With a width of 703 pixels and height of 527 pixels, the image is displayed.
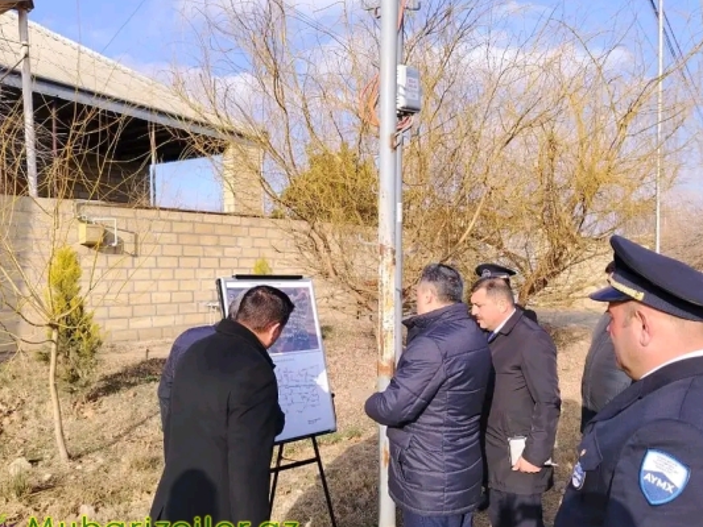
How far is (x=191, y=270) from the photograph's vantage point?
1042 centimetres

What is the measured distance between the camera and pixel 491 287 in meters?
3.12

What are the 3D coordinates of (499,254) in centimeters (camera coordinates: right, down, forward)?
(236, -14, 884)

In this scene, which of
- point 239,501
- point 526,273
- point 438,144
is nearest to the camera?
point 239,501

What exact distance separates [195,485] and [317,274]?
25.1 feet

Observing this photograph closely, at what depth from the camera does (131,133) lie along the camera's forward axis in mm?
13257

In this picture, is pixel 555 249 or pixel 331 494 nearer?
pixel 331 494

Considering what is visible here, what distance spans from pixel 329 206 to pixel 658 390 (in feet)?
23.6

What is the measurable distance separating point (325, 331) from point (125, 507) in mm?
7528

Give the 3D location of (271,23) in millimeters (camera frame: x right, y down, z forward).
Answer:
(-962, -2915, 7024)

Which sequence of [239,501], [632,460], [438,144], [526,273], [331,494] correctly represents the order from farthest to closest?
[526,273]
[438,144]
[331,494]
[239,501]
[632,460]

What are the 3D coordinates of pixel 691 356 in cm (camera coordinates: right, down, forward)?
(79, 22, 125)

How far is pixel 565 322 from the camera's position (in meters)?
14.4

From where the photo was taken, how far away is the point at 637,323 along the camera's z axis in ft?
4.38

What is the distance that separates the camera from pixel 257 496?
2.06m

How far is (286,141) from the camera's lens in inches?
309

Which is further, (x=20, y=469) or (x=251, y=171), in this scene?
(x=251, y=171)

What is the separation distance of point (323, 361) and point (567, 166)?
586 cm

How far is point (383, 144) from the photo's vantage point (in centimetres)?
317

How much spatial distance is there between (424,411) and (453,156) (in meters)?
5.70

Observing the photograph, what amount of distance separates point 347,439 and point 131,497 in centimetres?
213

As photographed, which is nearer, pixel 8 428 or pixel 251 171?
pixel 8 428

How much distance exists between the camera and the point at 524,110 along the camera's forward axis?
7480 mm
